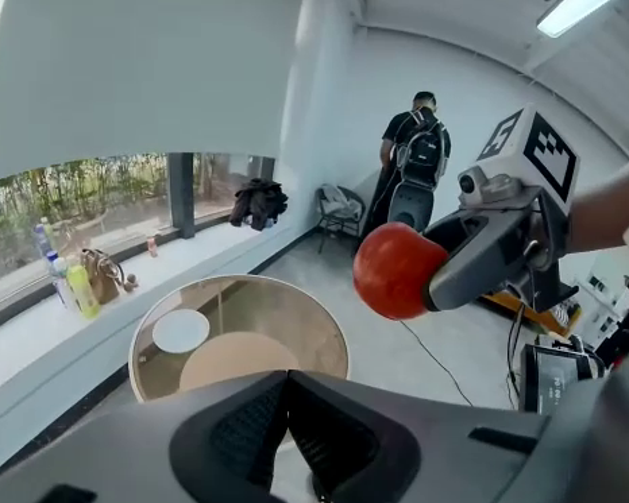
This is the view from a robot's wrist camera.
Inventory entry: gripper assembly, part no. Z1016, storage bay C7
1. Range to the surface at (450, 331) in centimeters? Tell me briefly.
Approximately 162 centimetres.
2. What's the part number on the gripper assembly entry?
The part number is Z1016.
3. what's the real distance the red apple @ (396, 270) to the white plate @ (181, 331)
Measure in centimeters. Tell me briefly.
I'd say 61 centimetres.
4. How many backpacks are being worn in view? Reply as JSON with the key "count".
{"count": 1}
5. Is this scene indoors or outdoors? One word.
Indoors
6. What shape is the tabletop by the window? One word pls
Round
